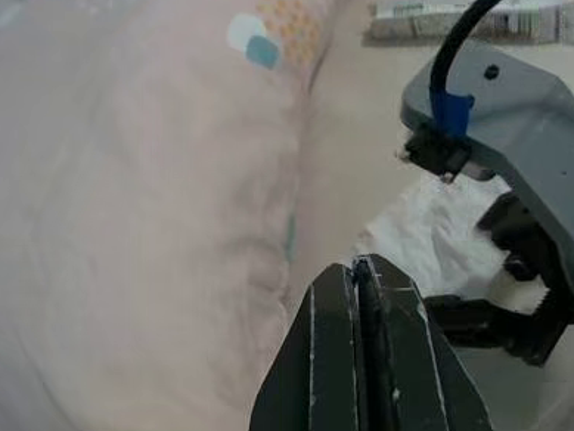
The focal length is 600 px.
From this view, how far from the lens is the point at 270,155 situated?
1.082 feet

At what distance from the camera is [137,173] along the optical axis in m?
0.29

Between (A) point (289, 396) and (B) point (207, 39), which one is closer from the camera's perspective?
(A) point (289, 396)

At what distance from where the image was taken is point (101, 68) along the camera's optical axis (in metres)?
0.34

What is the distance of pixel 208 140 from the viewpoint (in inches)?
12.23

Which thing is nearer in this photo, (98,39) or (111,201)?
(111,201)

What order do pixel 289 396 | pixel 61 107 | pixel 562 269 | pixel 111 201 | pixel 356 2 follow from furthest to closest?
pixel 356 2 → pixel 61 107 → pixel 111 201 → pixel 562 269 → pixel 289 396

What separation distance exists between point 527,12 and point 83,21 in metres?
0.31

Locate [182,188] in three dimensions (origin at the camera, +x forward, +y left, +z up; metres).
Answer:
(0.287, 0.050, 0.013)

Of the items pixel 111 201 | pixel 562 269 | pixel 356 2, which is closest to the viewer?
pixel 562 269

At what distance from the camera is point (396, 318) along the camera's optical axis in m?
0.08

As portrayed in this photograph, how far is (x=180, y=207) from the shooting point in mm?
280

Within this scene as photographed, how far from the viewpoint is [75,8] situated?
1.275 feet

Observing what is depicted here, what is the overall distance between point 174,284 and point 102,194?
0.192 ft

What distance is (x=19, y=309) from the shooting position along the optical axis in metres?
0.25

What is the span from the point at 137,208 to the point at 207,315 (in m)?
0.06

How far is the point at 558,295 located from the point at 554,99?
0.257ft

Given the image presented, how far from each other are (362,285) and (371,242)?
28.3 centimetres

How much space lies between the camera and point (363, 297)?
0.09 m

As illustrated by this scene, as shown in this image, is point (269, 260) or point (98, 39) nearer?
point (269, 260)

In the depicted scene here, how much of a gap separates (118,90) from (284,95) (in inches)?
3.78

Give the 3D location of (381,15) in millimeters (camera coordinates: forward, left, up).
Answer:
(482, -76, 161)

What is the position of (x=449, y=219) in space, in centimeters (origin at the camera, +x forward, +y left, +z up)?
(36.9, -10.0, -0.2)
